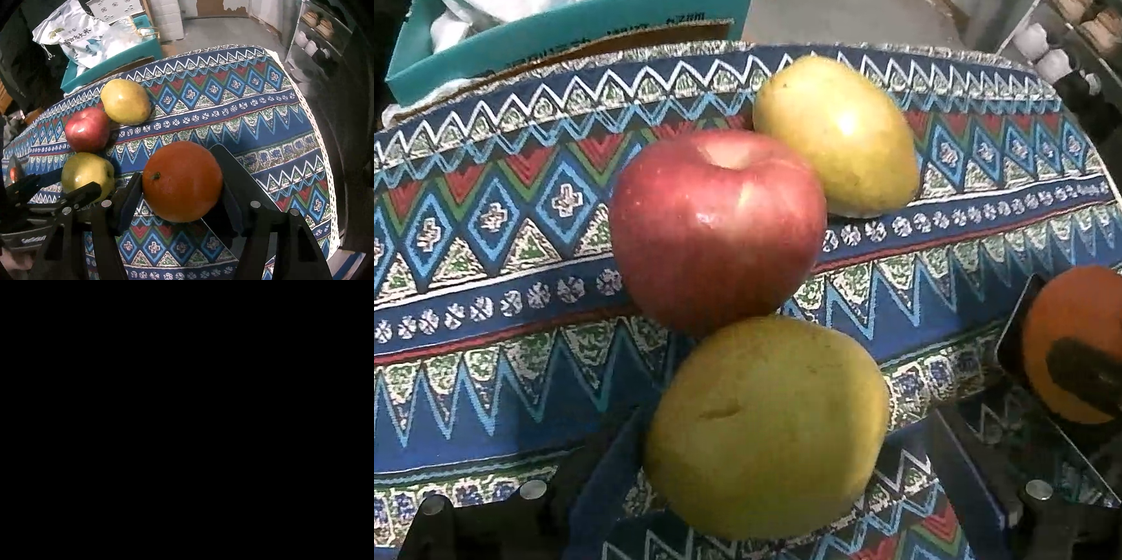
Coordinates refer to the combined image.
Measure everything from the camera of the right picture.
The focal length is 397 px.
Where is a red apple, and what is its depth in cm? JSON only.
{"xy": [718, 229], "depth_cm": 10.2}
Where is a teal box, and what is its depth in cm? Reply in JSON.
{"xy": [574, 32], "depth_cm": 23.8}
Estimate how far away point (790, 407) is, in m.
0.093
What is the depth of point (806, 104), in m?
0.136
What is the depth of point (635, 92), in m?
0.162
